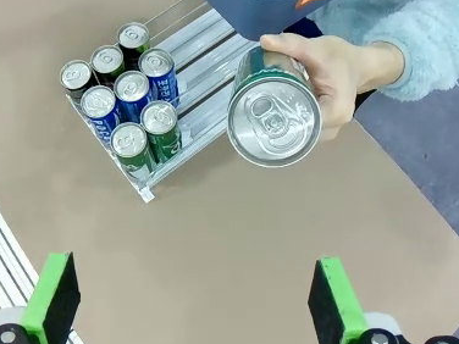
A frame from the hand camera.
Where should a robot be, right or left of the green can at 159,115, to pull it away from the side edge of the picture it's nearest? right
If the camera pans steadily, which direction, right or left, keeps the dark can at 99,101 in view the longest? left
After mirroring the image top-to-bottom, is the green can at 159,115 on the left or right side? left
